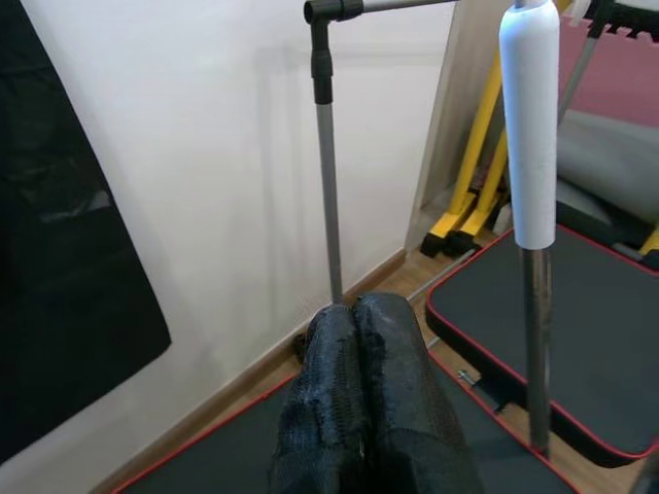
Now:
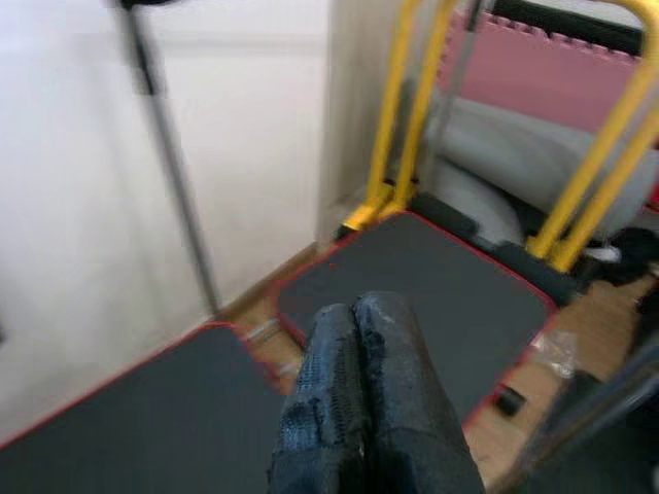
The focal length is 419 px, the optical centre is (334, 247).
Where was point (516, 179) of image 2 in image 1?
[618, 189]
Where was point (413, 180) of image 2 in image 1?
[499, 189]
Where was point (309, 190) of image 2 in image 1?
[408, 198]
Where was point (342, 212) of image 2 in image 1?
[425, 220]
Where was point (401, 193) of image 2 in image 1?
[484, 202]
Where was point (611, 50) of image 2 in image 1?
out of view
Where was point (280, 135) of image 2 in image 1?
[392, 144]
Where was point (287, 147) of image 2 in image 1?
[396, 156]
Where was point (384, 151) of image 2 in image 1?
[477, 160]
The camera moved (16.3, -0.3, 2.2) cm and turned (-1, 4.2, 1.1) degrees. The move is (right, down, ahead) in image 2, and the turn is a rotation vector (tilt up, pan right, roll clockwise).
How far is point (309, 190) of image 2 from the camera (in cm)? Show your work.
In image 1: (408, 198)
Lens distortion: small
Corrected for the turn = (408, 198) rotated by (1, -4.2, -1.1) degrees = (376, 190)
Shift in x = 376 − 309 = 67 px
Pixels from centre = 376 − 334 = 42 px
Depth = (focal length × move right − pixels from centre × move ahead) / shift = (419 × 16.3 − 42 × 2.2) / 67 = (6829.7 − 92.4) / 67 = 6737.3 / 67 = 100.6 cm
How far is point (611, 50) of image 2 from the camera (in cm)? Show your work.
In image 1: out of view, so can't triangulate
Depth by eye ≈ 101.4 cm
